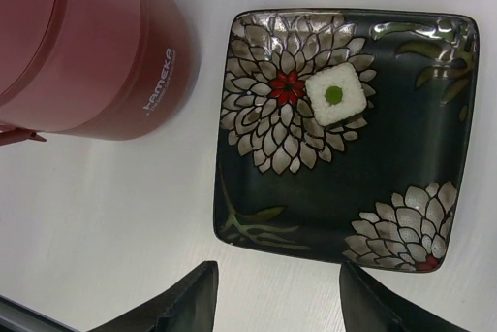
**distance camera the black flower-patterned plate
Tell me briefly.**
Its depth is about 311 mm.

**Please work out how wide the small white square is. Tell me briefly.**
39 mm, roughly.

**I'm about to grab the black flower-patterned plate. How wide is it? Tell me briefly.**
roughly 194 mm

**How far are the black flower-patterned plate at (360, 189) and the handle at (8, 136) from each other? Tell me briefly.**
Just about 258 mm.

